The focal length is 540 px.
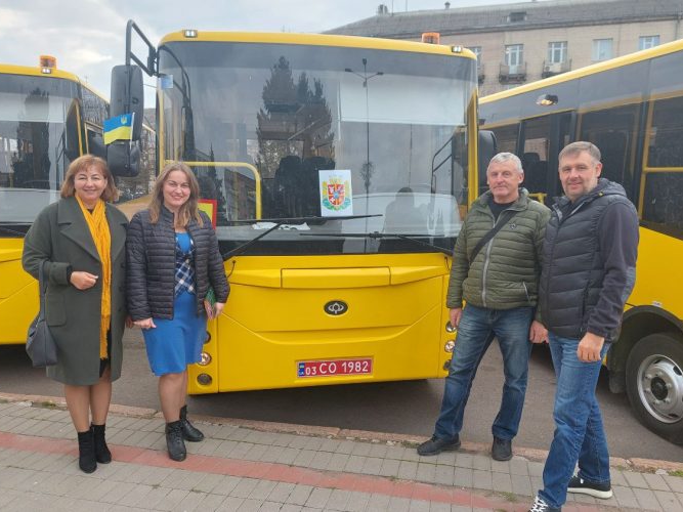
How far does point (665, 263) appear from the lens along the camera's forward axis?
405 centimetres

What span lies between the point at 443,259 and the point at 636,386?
1.96 meters

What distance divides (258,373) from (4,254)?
277 centimetres

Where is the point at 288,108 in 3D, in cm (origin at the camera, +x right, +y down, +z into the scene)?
(-37, -102, 374)

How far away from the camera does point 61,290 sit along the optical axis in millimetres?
3065

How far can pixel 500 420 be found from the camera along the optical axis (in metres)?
3.56

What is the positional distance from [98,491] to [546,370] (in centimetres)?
444

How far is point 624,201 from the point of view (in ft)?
8.41

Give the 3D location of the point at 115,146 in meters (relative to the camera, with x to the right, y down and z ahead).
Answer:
(-1.61, -0.78, 3.87)

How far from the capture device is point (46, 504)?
299cm

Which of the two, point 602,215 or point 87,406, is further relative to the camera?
point 87,406

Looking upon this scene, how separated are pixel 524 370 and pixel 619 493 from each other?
853mm

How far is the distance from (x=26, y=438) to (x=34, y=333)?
119 cm

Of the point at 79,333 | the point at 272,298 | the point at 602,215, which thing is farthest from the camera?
the point at 272,298

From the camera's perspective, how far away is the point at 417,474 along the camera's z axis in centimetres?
336

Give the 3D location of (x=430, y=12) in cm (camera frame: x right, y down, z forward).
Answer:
(789, -2155, 4823)

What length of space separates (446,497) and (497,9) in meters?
50.0

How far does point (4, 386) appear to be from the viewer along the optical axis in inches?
200

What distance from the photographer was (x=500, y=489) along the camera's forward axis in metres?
3.19

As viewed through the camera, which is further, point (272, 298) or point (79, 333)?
point (272, 298)

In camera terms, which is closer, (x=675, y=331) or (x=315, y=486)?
(x=315, y=486)

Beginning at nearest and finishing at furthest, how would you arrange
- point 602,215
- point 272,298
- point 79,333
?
1. point 602,215
2. point 79,333
3. point 272,298

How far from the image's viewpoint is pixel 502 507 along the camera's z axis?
9.88ft
